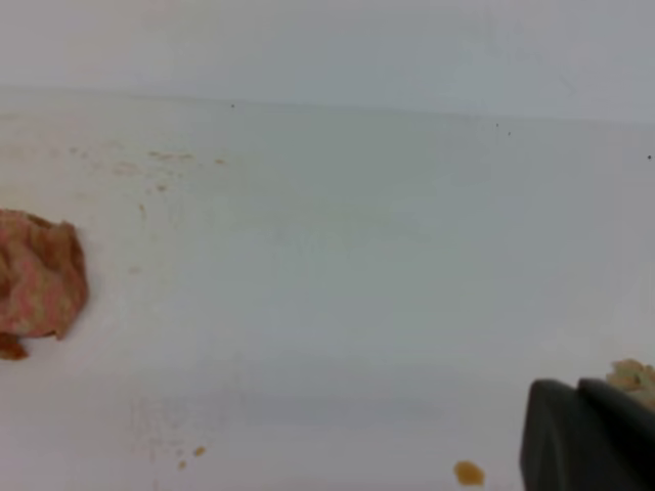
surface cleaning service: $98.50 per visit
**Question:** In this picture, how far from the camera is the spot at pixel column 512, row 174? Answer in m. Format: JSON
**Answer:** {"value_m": 0.381}

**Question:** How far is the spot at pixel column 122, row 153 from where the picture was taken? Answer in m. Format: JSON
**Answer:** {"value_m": 0.375}

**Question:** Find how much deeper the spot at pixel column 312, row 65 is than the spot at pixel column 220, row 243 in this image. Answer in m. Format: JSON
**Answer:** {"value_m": 0.086}

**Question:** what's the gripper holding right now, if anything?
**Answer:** nothing that i can see

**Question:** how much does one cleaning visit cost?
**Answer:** one visit costs $98.50.

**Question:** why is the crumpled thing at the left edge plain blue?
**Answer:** it's not, it's reddish with a pattern

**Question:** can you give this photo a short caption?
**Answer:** a pale, stained surface with a crumpled patterned item at one side and a dark gripper in the corner.

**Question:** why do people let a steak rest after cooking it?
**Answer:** resting helps the meat hold on to its juices when you cut it.

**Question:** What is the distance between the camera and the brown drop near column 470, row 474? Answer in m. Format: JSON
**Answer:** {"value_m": 0.238}

